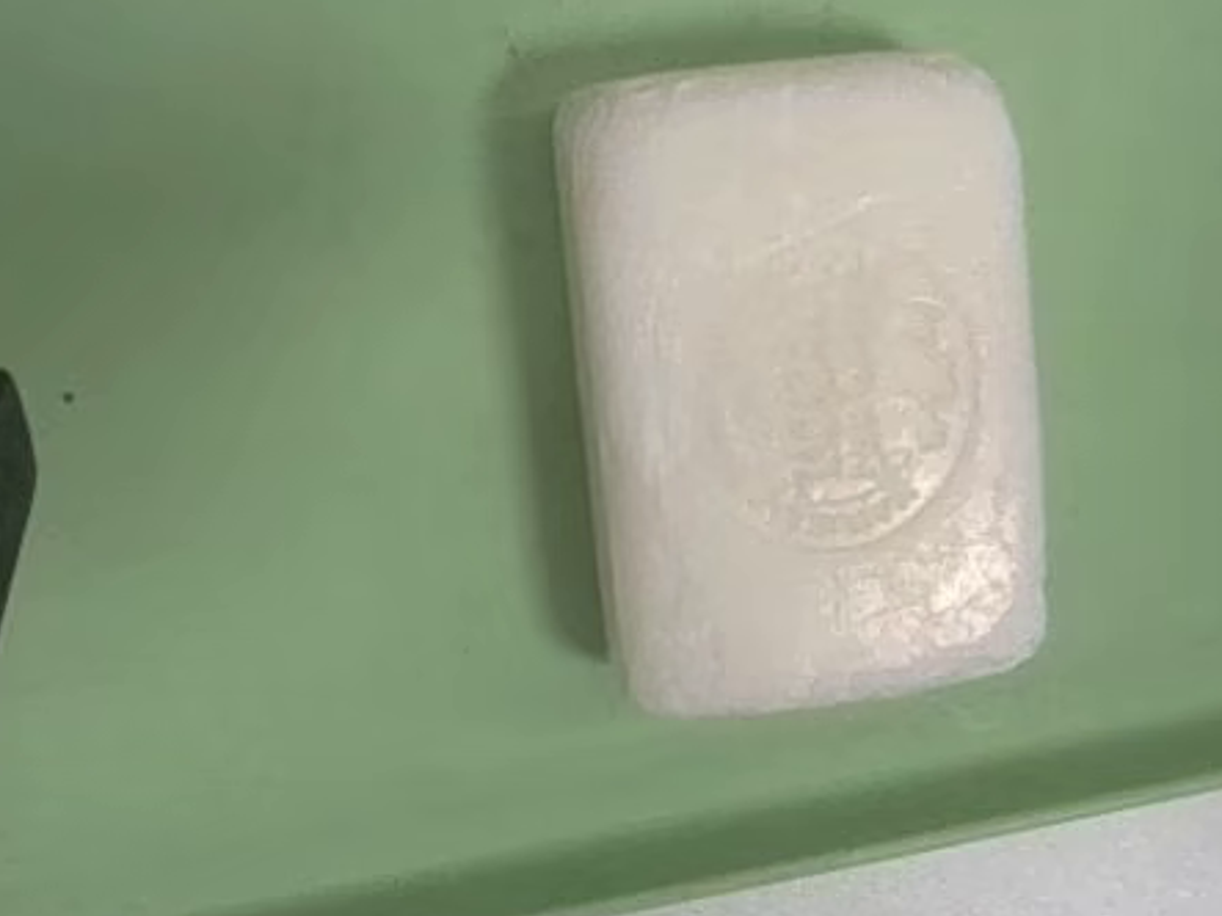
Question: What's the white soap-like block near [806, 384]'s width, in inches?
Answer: It measures about 2.4 inches.

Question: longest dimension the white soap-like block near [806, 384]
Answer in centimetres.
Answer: Roughly 8.6 centimetres at its longest.

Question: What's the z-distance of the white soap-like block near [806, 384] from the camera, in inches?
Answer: That's 9.2 inches.

